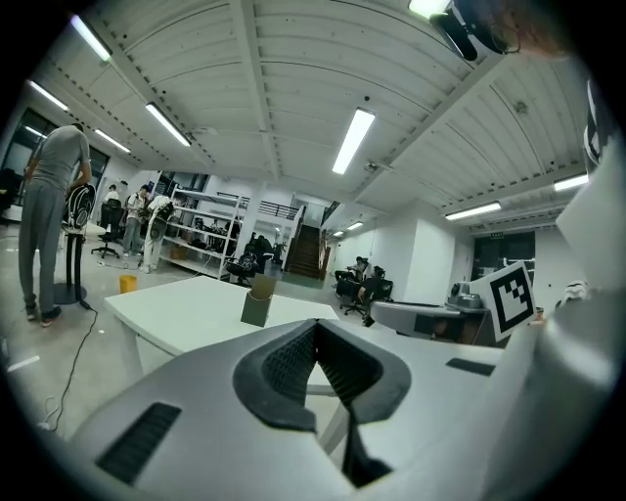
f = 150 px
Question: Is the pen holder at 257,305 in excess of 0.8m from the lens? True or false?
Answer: False

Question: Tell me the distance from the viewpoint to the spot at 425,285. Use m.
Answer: 2.83m

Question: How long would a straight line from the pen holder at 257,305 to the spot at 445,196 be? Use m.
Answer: 3.68m

